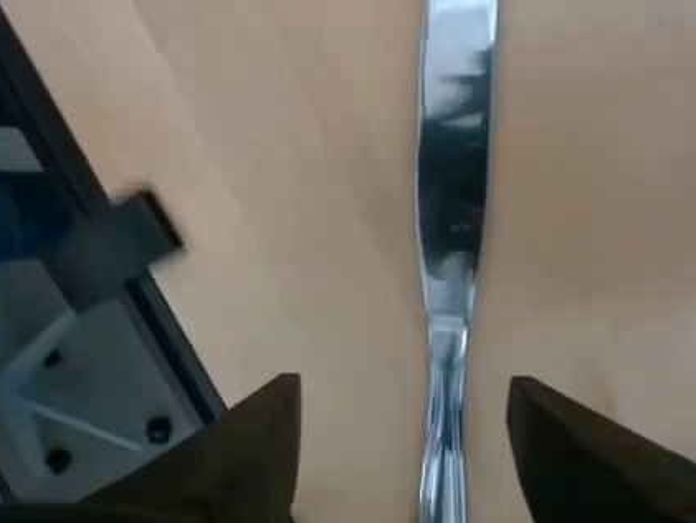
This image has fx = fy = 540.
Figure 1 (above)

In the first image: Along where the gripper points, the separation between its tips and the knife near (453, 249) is 4.8 centimetres.
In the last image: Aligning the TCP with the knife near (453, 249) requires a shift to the right.
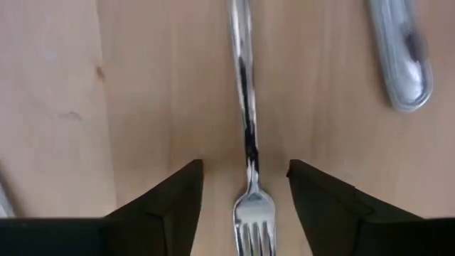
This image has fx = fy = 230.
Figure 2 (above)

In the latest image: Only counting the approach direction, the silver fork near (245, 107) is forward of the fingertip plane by 0.8 centimetres.
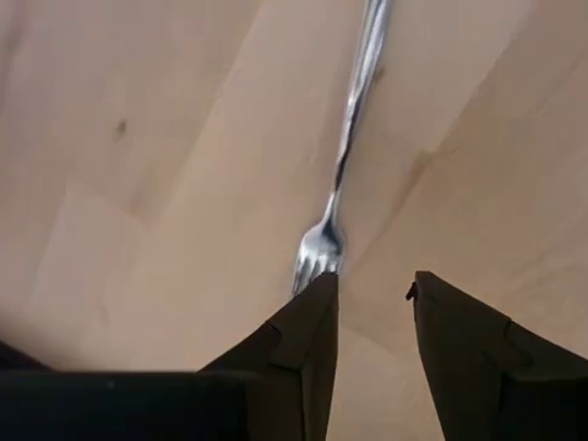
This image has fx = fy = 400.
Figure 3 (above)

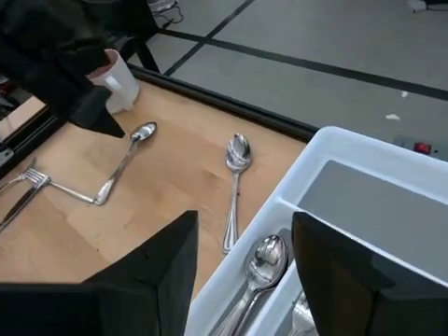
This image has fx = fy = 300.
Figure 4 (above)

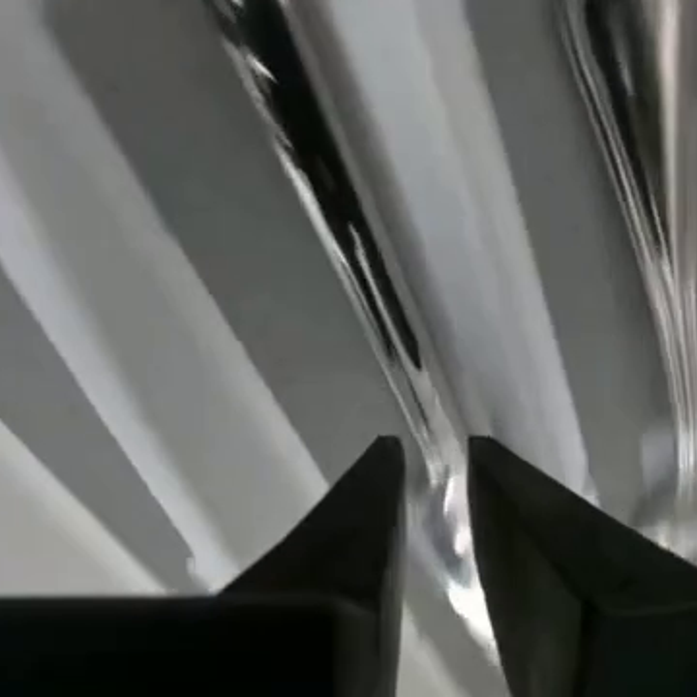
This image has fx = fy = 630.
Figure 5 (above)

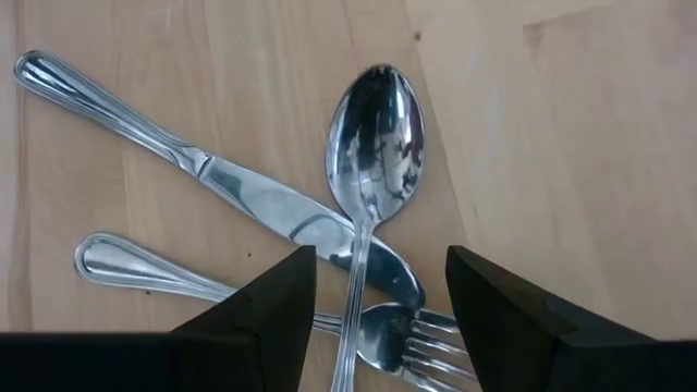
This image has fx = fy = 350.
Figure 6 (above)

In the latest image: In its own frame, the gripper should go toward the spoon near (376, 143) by 0.1 centimetres to the left and 2.9 centimetres up.
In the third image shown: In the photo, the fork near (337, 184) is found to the left of the gripper.
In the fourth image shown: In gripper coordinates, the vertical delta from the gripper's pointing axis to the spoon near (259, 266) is 15.8 centimetres down.
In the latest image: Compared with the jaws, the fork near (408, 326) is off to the right.
